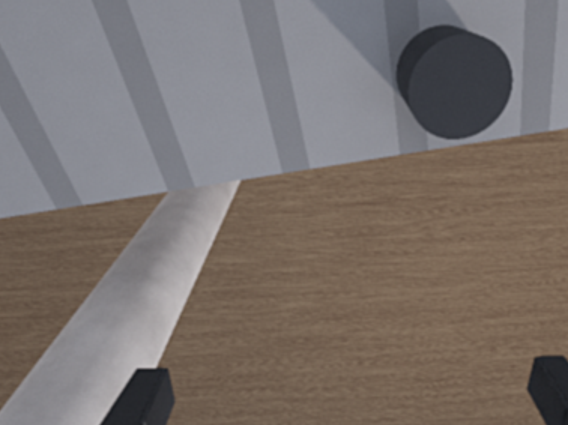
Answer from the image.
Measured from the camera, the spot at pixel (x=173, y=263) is 0.50 m away.
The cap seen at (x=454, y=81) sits 0.14 m from the camera.
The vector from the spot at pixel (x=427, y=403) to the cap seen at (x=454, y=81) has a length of 1.52 m.
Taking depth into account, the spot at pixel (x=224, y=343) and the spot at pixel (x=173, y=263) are 0.91 m apart.
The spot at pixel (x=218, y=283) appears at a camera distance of 1.23 m.
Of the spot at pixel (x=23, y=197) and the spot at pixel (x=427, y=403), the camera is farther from the spot at pixel (x=427, y=403).
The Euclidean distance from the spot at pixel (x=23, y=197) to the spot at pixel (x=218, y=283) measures 1.04 m.
